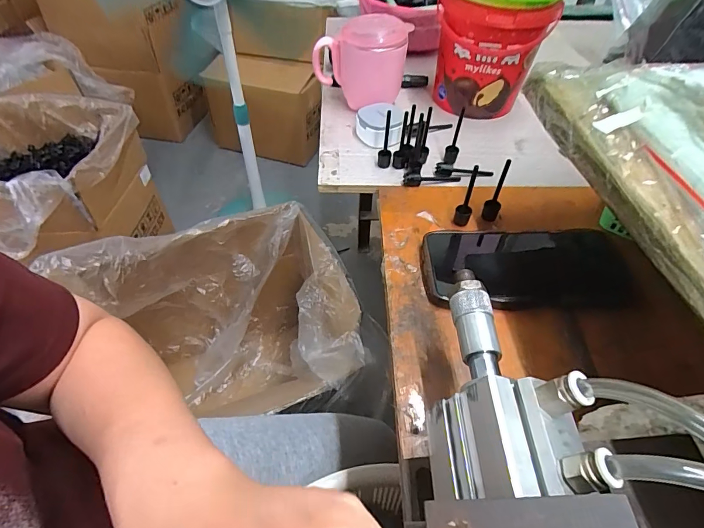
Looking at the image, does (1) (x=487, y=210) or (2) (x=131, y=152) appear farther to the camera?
(2) (x=131, y=152)

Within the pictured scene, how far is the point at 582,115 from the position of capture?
262mm

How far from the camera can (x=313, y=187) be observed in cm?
169.1

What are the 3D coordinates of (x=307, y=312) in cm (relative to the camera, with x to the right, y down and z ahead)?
(-7.9, 8.6, 70.0)

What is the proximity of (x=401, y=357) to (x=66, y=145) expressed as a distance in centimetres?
123.7

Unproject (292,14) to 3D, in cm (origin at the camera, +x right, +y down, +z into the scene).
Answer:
(-18.8, -78.4, 128.1)

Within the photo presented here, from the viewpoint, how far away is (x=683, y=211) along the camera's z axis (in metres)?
0.197

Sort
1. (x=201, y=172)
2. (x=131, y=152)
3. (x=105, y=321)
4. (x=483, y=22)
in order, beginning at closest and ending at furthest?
1. (x=105, y=321)
2. (x=483, y=22)
3. (x=131, y=152)
4. (x=201, y=172)

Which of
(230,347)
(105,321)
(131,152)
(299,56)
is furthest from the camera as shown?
(299,56)

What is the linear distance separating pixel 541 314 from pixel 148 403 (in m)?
0.281

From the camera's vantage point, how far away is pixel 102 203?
1.067m

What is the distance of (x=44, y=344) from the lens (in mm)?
229

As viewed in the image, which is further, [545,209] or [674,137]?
[545,209]

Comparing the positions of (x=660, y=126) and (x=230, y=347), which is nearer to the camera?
(x=660, y=126)

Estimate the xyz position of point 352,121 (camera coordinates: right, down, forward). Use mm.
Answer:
(1, -176, 504)

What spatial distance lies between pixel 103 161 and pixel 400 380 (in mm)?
942

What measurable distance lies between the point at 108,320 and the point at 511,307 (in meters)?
0.302

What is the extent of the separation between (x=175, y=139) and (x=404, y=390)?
70.46 inches

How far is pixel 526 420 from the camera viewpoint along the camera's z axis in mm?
175

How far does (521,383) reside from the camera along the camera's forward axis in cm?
18.6

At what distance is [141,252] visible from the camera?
700 millimetres

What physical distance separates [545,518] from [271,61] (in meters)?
1.659

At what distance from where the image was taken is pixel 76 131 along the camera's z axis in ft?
3.663
